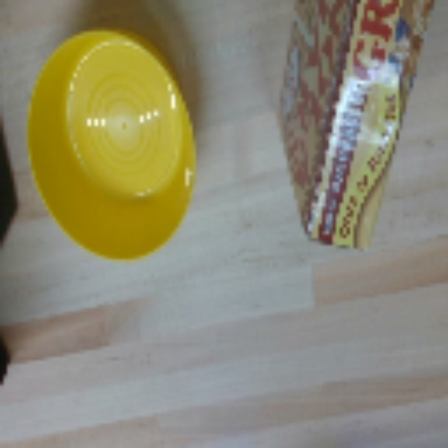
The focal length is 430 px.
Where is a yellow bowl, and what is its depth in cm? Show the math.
Location: (110, 141)
Opposite edges: (29, 145), (194, 145)
Size in the image = 194 - 29 = 165 px
Physical size ≈ 12.4 cm
Distance = focal length * physical size / size in the image = 430 * 12.4 / 165 = 32.3 cm
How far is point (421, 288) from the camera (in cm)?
39.7
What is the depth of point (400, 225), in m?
0.38
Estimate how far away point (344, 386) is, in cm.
43.7
